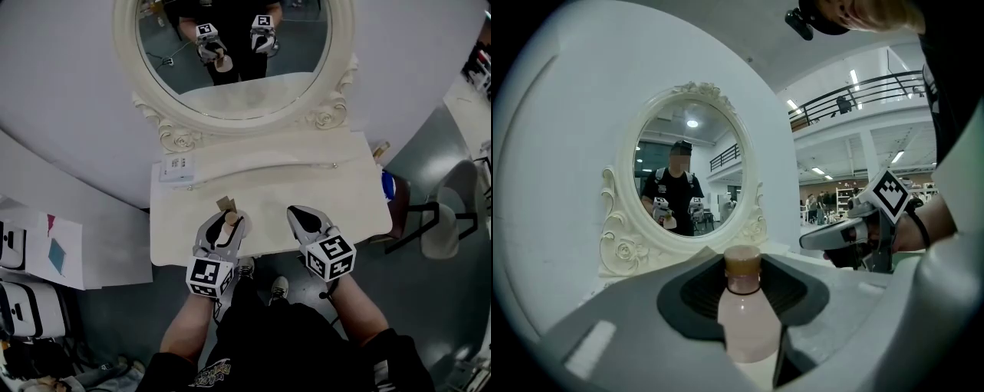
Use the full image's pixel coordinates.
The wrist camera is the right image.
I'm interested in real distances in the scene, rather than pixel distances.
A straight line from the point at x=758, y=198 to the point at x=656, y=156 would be 45 cm long.
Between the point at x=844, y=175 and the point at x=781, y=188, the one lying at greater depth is the point at x=844, y=175.
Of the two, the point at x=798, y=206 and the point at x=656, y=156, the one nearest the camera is the point at x=656, y=156.
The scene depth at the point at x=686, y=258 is 33 cm.
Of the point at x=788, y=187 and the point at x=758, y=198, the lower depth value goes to the point at x=758, y=198.
